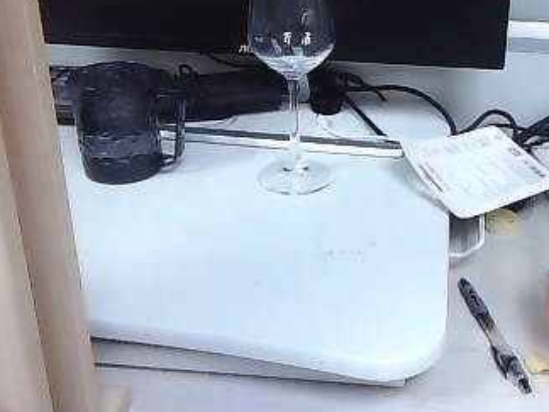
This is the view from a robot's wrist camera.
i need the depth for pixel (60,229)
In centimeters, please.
45.6 cm

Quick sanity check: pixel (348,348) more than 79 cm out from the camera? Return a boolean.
false

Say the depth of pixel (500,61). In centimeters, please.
75.9 cm

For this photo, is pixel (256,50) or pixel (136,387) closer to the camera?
pixel (136,387)

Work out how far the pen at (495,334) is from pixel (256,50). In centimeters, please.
32.5 cm

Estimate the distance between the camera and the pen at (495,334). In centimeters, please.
62.8 cm

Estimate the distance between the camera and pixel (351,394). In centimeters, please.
58.3 cm

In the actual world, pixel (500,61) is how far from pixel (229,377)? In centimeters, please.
41.0 cm

